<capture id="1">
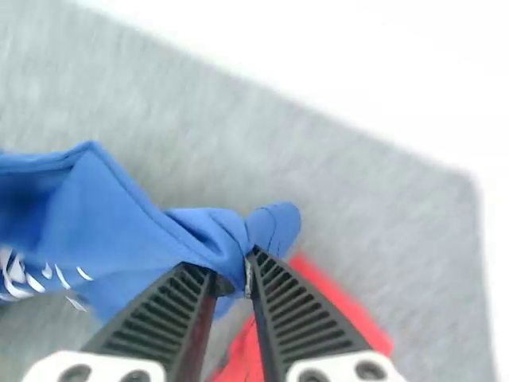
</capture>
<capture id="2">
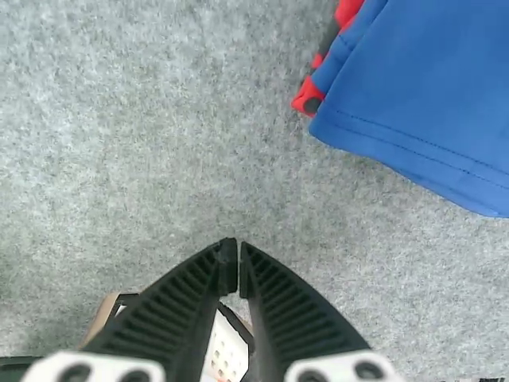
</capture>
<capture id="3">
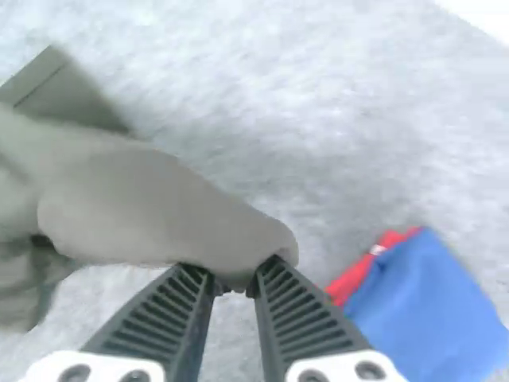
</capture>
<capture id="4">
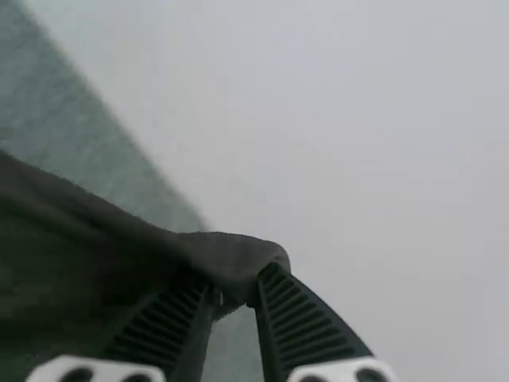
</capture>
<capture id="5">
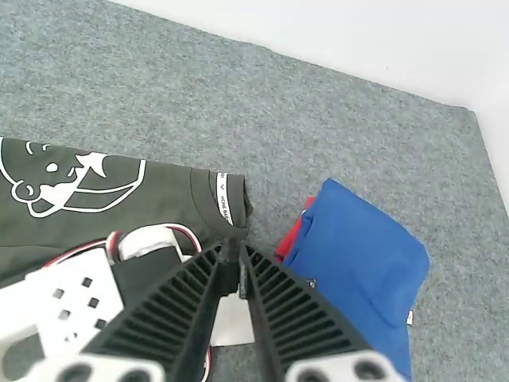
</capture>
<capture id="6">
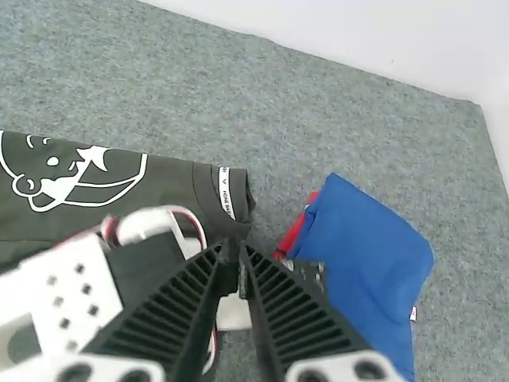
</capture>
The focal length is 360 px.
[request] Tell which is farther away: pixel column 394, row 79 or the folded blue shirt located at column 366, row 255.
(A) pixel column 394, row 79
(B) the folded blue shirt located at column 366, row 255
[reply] A
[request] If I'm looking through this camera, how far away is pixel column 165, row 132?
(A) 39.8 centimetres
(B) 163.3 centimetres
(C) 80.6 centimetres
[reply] A
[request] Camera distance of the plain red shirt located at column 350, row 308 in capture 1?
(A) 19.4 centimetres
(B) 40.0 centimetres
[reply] B
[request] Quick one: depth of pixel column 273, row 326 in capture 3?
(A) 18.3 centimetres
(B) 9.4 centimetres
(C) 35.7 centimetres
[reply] B
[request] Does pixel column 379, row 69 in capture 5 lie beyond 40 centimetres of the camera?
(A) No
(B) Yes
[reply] B
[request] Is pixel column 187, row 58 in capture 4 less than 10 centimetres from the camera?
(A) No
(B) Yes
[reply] A
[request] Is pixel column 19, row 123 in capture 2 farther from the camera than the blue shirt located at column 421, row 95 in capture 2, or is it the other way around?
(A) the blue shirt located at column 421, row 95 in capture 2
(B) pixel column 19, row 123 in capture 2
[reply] B
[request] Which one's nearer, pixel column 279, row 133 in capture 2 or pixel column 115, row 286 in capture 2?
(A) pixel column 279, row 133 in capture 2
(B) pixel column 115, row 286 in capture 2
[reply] A
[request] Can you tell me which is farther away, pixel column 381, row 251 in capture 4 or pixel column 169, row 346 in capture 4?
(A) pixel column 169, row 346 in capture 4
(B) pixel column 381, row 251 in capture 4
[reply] B
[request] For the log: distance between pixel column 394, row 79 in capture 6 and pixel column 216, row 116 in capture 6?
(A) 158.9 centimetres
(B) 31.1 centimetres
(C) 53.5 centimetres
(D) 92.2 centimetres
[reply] B
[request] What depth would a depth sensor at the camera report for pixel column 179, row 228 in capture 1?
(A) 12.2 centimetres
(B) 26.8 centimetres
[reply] A
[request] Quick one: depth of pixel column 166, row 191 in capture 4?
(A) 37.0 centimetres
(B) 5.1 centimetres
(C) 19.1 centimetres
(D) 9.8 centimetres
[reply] A
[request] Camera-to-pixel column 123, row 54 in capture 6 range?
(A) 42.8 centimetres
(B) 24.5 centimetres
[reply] A
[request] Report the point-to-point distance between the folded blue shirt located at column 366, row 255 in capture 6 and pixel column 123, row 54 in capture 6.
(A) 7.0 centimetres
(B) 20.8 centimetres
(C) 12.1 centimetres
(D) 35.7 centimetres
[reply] D
